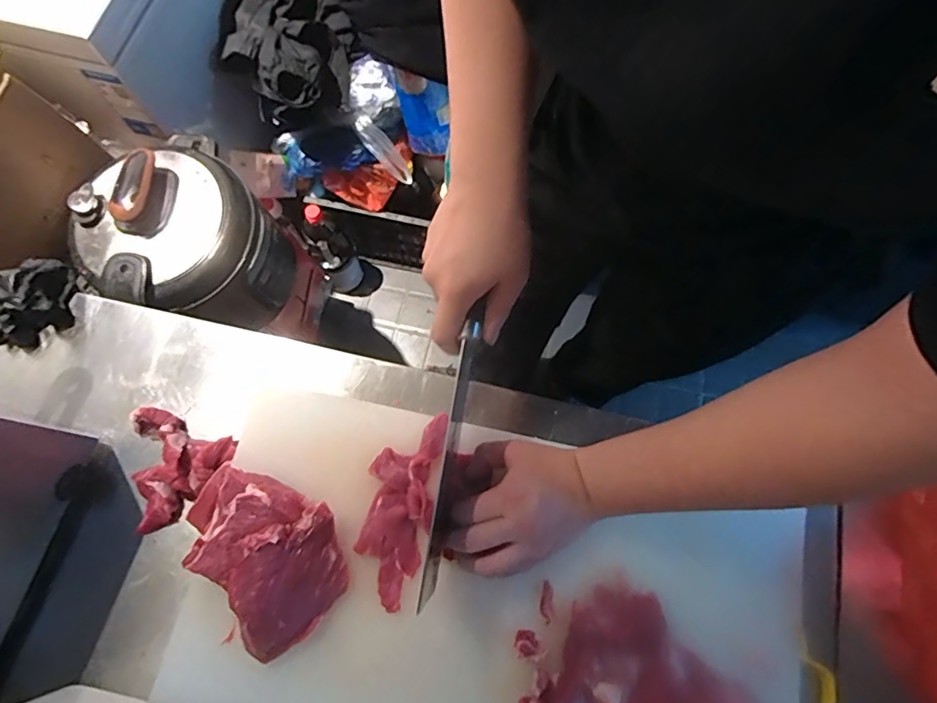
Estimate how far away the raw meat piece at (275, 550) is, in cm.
46.7
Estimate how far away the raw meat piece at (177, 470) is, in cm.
50.9
